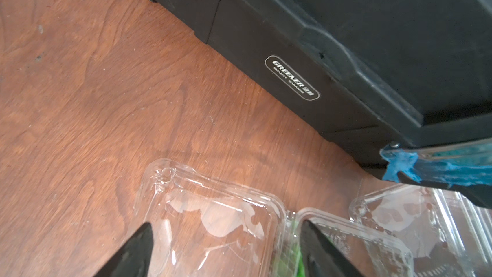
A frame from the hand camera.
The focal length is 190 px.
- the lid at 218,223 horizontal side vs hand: left
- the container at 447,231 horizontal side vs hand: right
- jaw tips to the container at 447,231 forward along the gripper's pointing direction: 10.9 cm
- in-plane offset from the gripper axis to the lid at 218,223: left: 1.2 cm and down: 9.0 cm
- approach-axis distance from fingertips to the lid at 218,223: 6.4 cm
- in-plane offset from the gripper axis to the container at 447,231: right: 30.4 cm and down: 17.0 cm
